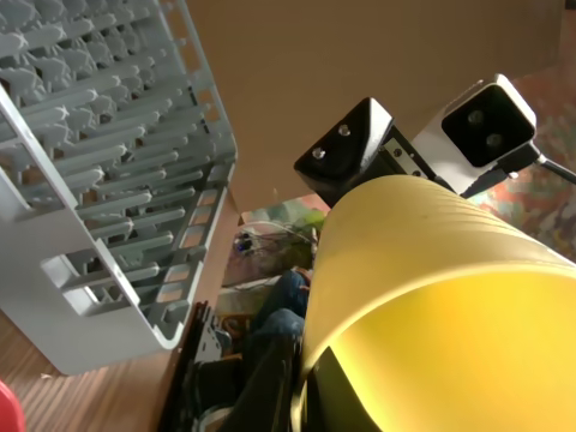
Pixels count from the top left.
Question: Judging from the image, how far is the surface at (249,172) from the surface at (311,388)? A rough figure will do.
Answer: 0.91 metres.

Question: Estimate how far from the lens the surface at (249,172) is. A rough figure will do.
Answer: 0.96 metres.

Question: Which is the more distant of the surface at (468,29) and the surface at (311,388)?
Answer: The surface at (468,29).

